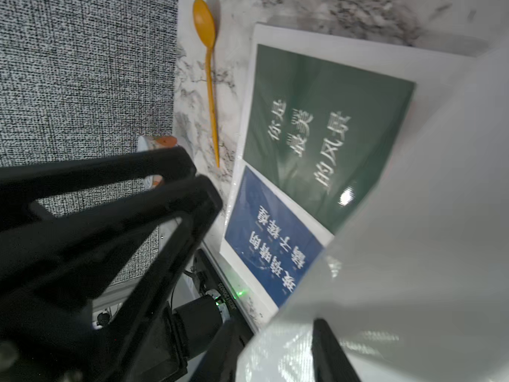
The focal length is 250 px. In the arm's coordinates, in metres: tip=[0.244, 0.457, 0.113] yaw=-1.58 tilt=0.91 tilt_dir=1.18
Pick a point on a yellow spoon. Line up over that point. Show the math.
Yellow spoon: pixel (201, 12)
Spot straight below the gripper: (390, 268)
Offset right in the image: about -0.230 m
Offset up in the image: about 0.207 m
Image right, in the arm's axes = (cos(yaw), sin(yaw)) = (cos(-1.58), sin(-1.58)) = (-0.009, -1.000)
Image up, in the arm's axes = (-sin(yaw), cos(yaw)) = (1.000, -0.009)
Move = offset right * image right + offset up * image up = -0.230 * (-0.009, -1.000) + 0.207 * (1.000, -0.009) = (0.209, 0.228) m
Target = tip + move = (0.244, 0.457) + (0.209, 0.228) = (0.453, 0.685) m
Length of the move = sqrt(0.209^2 + 0.228^2) = 0.309 m
Lined up to begin with (within 0.02 m)? 0.309 >= 0.02, so no
